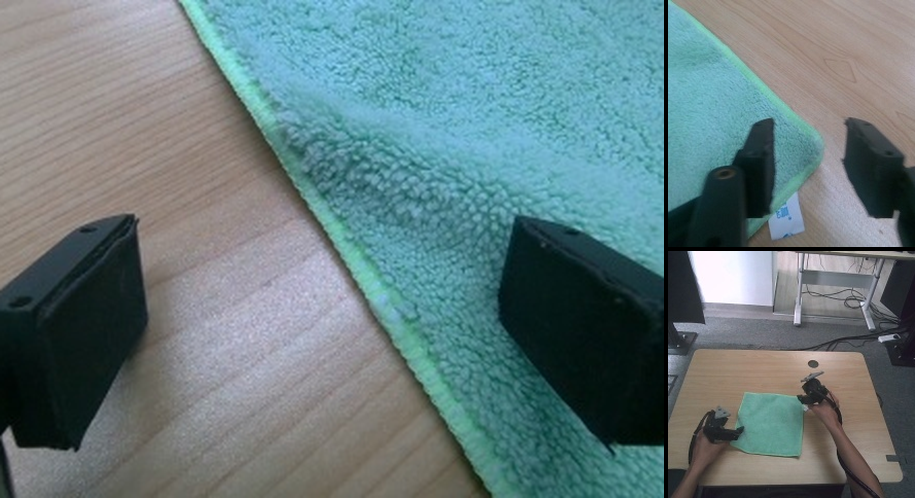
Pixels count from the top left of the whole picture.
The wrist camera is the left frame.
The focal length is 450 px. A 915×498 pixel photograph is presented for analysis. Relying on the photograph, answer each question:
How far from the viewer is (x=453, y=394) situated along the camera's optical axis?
0.090m

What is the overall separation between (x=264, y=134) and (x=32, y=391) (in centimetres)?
7.5

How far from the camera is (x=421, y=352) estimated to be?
9.3cm

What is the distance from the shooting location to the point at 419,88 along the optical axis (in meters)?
0.122

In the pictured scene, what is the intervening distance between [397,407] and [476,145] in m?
0.064

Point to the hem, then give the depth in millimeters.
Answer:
(355, 262), 101 millimeters

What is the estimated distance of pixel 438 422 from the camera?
0.093 meters

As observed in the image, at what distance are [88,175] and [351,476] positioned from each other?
0.095 m

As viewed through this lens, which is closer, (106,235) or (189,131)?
(106,235)

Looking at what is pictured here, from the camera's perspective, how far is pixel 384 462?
0.091 meters

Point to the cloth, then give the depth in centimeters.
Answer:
[520, 125], 12.0 centimeters

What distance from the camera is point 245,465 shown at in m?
0.088

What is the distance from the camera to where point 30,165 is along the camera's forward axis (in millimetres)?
111

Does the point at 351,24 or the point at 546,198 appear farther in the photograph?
the point at 351,24

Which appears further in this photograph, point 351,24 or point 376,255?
point 351,24

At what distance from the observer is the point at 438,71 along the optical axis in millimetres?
126

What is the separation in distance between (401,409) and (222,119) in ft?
0.285

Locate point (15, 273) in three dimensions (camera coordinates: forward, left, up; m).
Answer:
(0.099, 0.074, -0.006)

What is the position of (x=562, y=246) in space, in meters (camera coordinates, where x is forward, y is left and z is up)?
(0.081, -0.040, 0.001)
